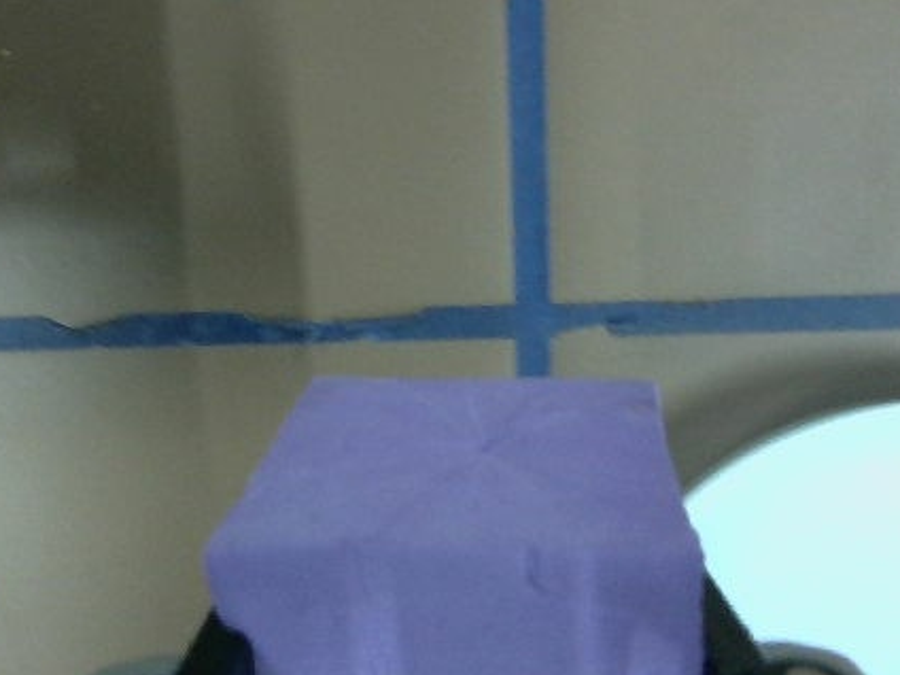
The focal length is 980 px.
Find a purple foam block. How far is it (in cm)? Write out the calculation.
Pixel: (453, 563)
Edges: (209, 561), (701, 561)
Span in pixels = 701 − 209 = 492 px
Physical span ≈ 6.7 cm
Distance from the camera = focal length × physical span ÷ span in pixels = 980 × 6.7 ÷ 492 = 13.3 cm
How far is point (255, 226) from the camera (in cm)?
26.4
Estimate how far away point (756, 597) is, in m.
0.27
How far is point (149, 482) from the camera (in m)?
0.28
